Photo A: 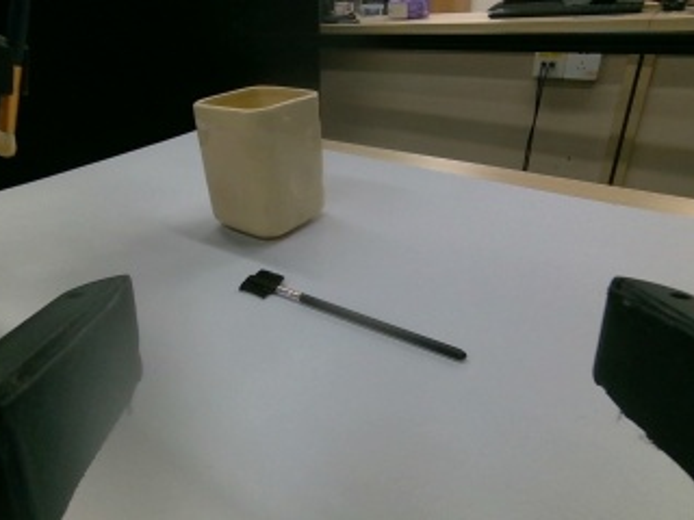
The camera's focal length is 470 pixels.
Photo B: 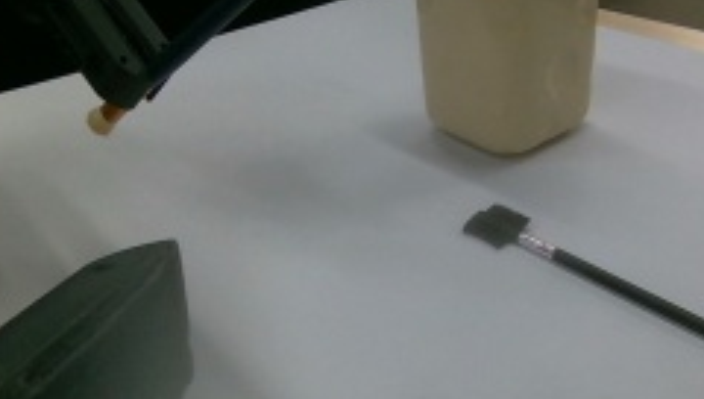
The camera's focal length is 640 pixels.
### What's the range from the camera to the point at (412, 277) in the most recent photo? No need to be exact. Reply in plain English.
The camera is 29cm from the point at (412, 277) in the most recent photo.

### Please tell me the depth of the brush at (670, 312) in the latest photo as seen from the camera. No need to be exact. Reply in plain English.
Around 24cm.

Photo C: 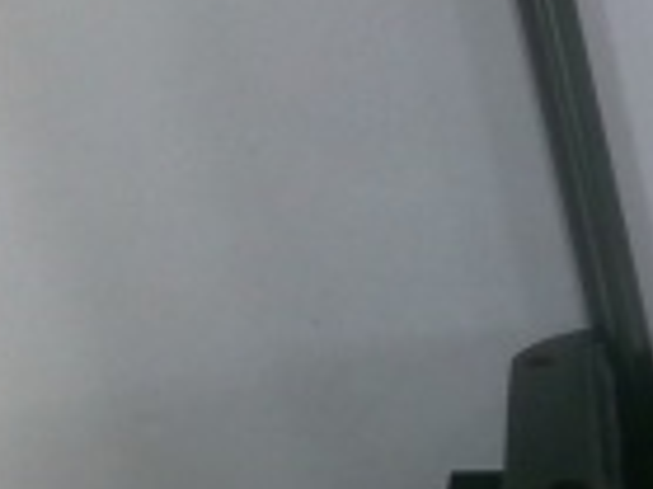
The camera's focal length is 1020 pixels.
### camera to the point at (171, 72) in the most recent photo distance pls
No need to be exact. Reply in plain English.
12cm.

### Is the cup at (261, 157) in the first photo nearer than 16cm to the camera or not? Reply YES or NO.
NO

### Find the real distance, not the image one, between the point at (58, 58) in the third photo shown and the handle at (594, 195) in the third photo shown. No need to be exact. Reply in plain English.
The distance is about 6cm.

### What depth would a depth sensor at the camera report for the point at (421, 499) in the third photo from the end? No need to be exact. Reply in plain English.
Somewhere near 19cm.

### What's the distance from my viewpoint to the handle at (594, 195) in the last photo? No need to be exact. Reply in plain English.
The depth is 10cm.

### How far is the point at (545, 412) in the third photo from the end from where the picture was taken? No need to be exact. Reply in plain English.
It's roughly 23cm from the lens.

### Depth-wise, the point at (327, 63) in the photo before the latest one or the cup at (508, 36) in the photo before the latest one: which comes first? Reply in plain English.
I'd say the cup at (508, 36) in the photo before the latest one.

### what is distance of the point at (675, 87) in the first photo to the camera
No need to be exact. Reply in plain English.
About 125cm from the camera.

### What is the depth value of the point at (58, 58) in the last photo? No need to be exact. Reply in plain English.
Approximately 12cm.

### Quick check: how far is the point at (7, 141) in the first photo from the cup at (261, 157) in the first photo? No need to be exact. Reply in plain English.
Approximately 17cm.

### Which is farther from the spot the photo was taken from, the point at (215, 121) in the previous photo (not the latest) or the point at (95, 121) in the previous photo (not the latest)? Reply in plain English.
The point at (215, 121) in the previous photo (not the latest) is further.

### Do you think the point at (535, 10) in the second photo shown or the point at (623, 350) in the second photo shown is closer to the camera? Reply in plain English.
The point at (623, 350) in the second photo shown, it seems.

